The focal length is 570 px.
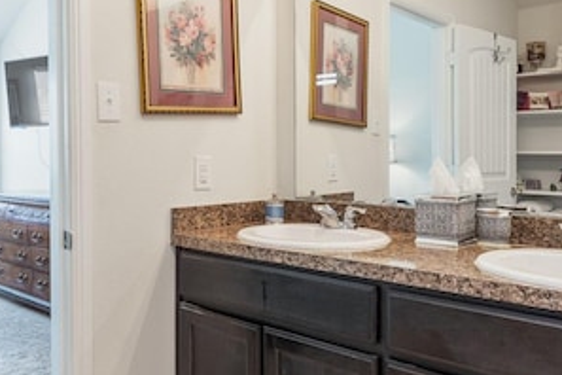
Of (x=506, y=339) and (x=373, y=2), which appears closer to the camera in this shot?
(x=506, y=339)

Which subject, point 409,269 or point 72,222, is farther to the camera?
point 72,222

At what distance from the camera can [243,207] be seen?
2253 mm

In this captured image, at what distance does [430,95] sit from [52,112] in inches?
49.8

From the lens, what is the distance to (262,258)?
5.60 feet

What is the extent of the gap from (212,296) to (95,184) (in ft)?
1.71

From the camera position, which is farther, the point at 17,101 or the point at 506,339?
the point at 17,101

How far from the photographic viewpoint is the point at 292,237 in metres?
2.01

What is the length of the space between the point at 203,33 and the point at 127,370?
3.93ft

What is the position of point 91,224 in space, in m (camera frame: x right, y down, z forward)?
(-0.59, 0.11, 1.78)

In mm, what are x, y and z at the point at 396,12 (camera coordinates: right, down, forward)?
(417, -637, 2053)

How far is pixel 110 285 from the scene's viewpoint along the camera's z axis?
6.07 feet

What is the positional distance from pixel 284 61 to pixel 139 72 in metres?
0.69

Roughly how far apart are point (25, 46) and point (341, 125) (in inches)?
178

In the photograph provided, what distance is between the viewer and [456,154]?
1917 millimetres

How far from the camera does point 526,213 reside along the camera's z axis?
175 centimetres

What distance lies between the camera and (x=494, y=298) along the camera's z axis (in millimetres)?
1243

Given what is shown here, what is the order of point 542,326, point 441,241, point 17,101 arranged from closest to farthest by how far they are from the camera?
1. point 542,326
2. point 441,241
3. point 17,101

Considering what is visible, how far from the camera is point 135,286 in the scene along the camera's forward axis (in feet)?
6.29

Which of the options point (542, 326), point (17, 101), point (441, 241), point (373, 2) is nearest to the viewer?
point (542, 326)

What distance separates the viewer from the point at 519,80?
177 centimetres

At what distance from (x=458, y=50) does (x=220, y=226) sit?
105cm

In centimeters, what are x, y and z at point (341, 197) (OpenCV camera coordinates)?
(23, 4, 224)
